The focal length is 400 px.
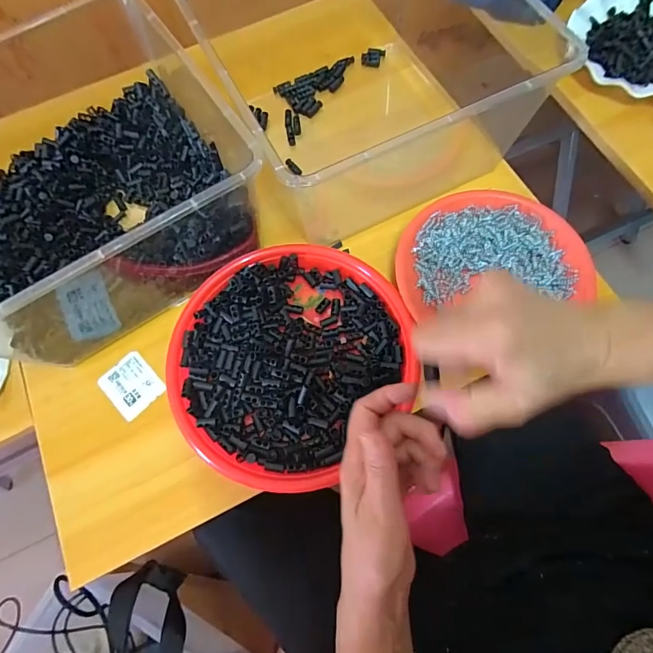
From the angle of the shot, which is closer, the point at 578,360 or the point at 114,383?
the point at 578,360

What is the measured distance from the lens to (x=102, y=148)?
1.566 ft

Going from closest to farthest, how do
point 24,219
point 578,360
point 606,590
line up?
1. point 578,360
2. point 606,590
3. point 24,219

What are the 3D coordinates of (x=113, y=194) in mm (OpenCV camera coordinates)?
(-258, -160, 486)

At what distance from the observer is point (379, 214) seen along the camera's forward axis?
50.5 cm

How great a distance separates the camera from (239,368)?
39.7 cm

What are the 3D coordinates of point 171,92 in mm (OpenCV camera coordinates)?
(-181, -274, 469)

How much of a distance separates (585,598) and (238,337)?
362mm

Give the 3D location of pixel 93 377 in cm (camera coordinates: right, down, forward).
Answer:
(-24.4, 5.3, 41.9)

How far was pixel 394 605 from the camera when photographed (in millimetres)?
260

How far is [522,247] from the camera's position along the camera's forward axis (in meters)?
0.429

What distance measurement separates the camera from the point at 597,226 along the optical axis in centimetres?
104.2

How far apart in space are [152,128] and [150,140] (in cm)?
1.3

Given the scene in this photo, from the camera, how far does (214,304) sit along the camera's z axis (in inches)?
16.36

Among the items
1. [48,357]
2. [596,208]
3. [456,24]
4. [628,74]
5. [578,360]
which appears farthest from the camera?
[596,208]

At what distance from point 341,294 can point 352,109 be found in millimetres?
269

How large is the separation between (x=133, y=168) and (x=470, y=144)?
0.405m

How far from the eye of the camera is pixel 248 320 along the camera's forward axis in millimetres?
410

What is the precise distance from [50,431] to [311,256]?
12.45 inches

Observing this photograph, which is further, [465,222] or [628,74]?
[628,74]

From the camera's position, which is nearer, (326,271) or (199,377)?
(199,377)

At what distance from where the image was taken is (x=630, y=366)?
22.7 centimetres

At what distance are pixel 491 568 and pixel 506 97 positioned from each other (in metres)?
0.407
